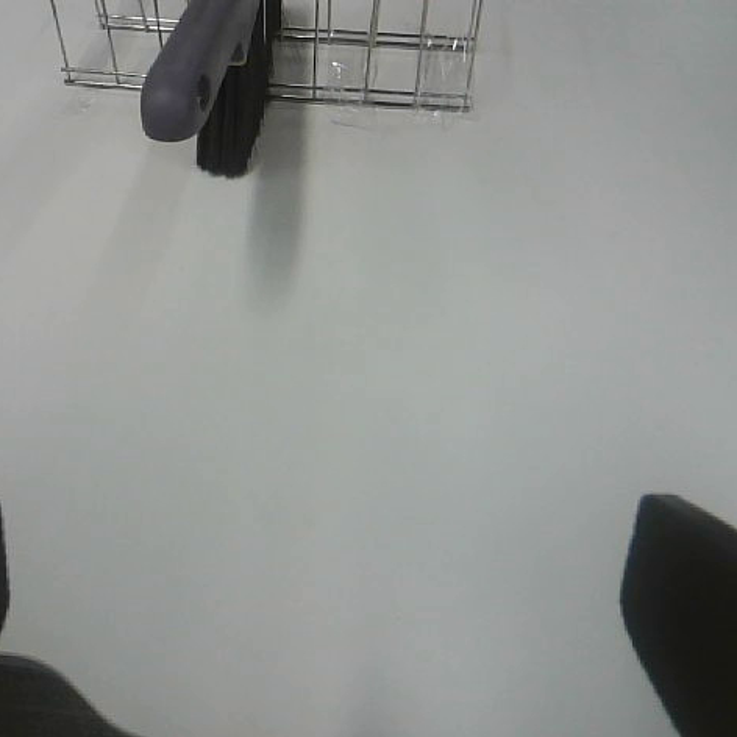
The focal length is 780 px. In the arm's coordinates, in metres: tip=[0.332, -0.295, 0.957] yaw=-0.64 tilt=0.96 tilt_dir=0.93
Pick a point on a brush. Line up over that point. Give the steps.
Brush: at (208, 64)
Spot straight below the gripper: below the image
Gap right in the image: about -0.045 m
Gap up in the image: about 0.275 m
Image right, in the arm's axes = (cos(yaw), sin(yaw)) = (cos(-0.64), sin(-0.64)) = (0.802, -0.597)
Image up, in the arm's axes = (-sin(yaw), cos(yaw)) = (0.597, 0.802)
Move = gap right * image right + gap up * image up = -0.045 * (0.802, -0.597) + 0.275 * (0.597, 0.802) = (0.128, 0.247) m
Goal = tip + move = (0.332, -0.295) + (0.128, 0.247) = (0.460, -0.048) m
Distance to move = sqrt(0.128^2 + 0.247^2) = 0.278 m
Lined up to begin with (within 0.02 m)? 0.278 >= 0.02, so no
